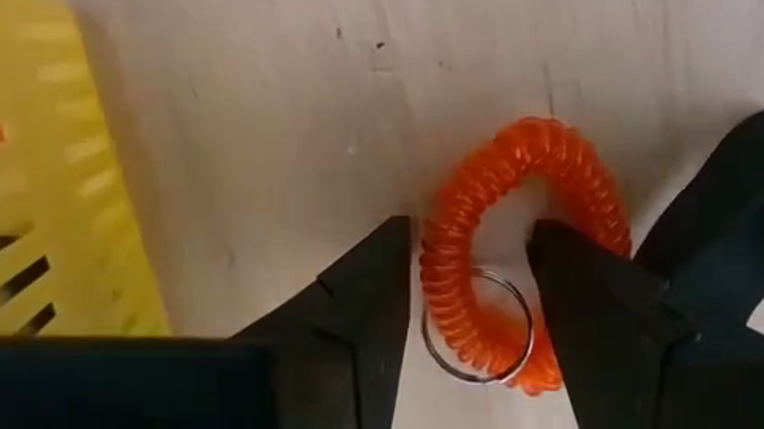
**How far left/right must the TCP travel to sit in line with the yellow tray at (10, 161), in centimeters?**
left: 7.2 centimeters

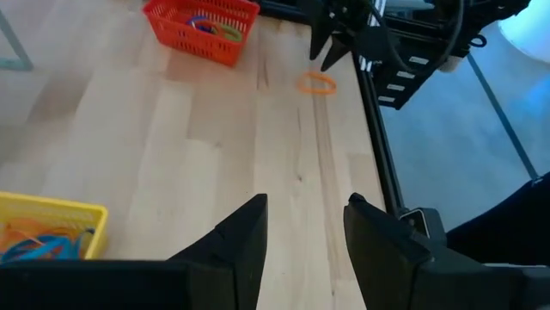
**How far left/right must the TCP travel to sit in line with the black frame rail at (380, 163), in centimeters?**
right: 14.5 centimeters

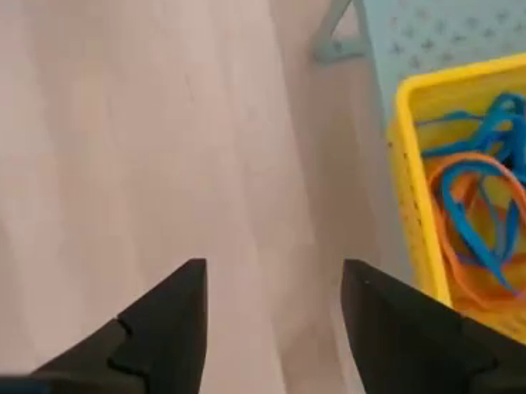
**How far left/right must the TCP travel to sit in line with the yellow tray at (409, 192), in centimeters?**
right: 6.2 centimeters

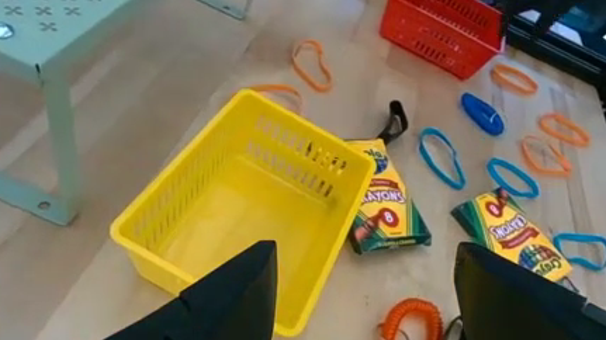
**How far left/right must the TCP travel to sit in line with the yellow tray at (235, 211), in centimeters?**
left: 7.3 centimeters

